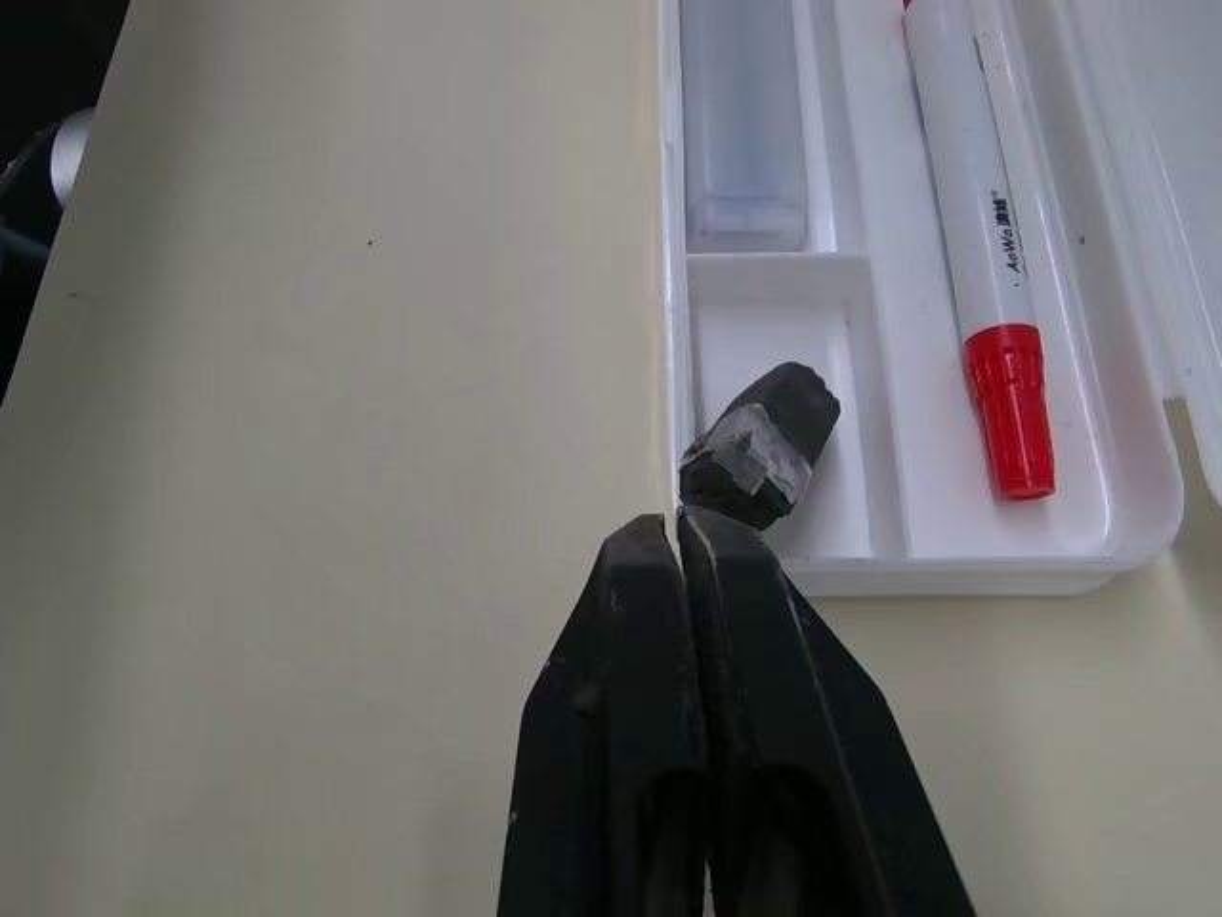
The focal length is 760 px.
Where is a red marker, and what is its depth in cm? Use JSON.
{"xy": [999, 329], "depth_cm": 14.6}
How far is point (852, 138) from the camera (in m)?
0.171
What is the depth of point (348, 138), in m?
0.179
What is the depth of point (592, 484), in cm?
15.0
